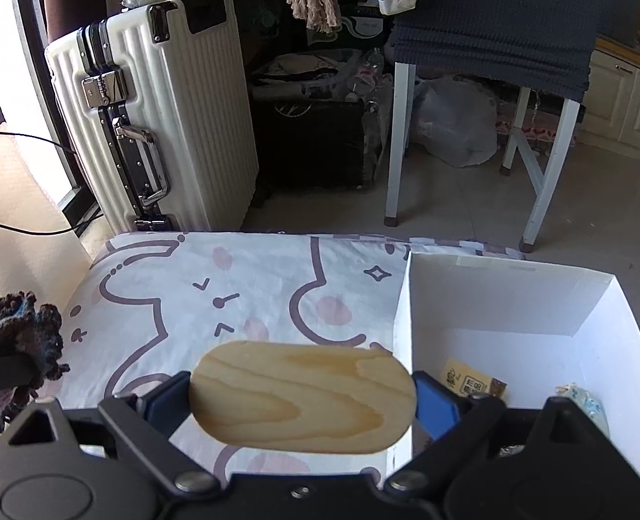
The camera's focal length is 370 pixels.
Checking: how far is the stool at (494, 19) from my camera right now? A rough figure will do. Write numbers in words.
Forty-five centimetres.
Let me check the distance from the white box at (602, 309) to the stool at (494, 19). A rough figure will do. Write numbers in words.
Forty-seven centimetres.
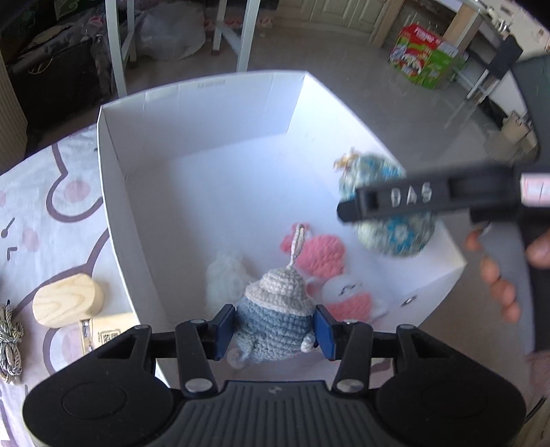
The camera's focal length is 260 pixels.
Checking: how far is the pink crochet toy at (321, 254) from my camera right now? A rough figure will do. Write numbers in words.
Twenty-five centimetres.
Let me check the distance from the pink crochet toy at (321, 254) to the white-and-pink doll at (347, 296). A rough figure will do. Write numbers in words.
Five centimetres.
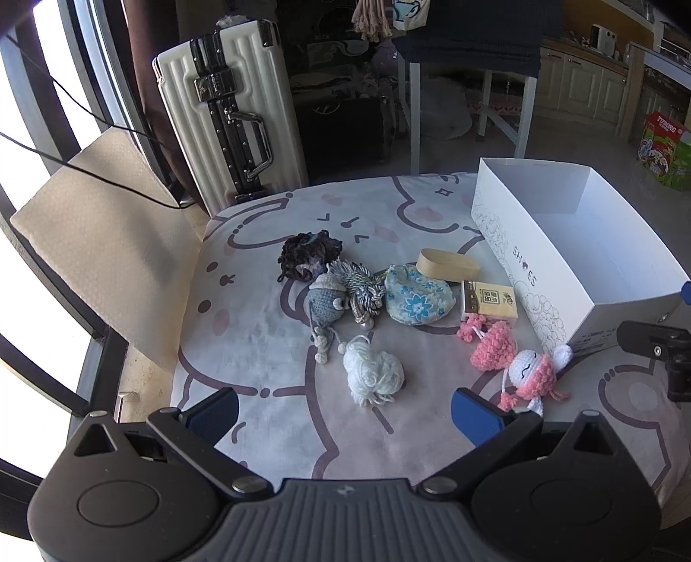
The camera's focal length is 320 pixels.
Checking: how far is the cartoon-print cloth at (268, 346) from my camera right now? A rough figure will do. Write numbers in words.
Forty centimetres.
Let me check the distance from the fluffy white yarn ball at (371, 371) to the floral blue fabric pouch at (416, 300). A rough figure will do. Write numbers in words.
Twelve centimetres.
